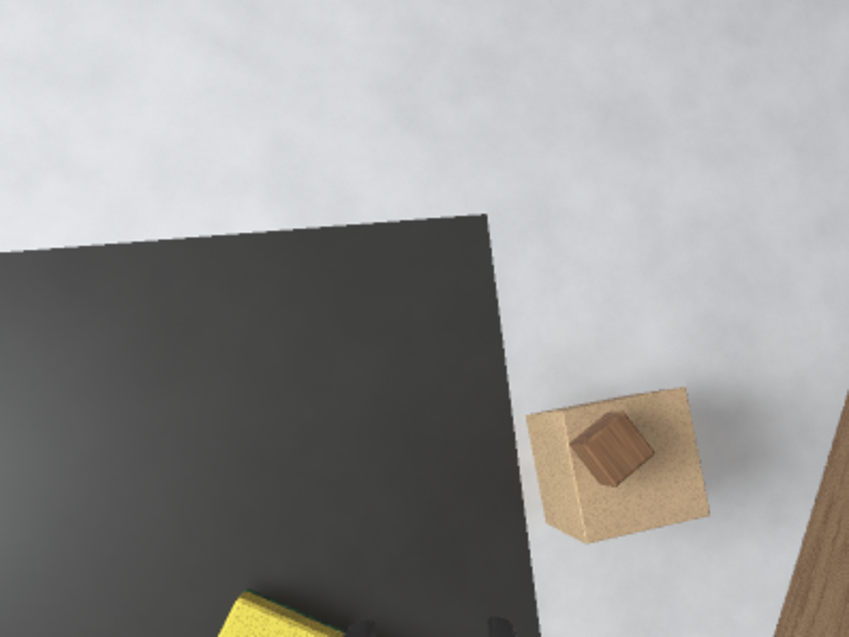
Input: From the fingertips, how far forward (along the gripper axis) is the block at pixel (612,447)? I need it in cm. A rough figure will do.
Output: Roughly 18cm
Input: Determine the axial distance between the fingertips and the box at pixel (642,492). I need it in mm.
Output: Roughly 198mm
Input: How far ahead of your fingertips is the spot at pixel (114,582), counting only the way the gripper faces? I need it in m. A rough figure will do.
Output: Roughly 0.20m
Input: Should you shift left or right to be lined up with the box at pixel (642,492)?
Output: Right
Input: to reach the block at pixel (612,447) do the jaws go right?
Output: Yes
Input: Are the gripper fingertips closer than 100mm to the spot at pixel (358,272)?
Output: No
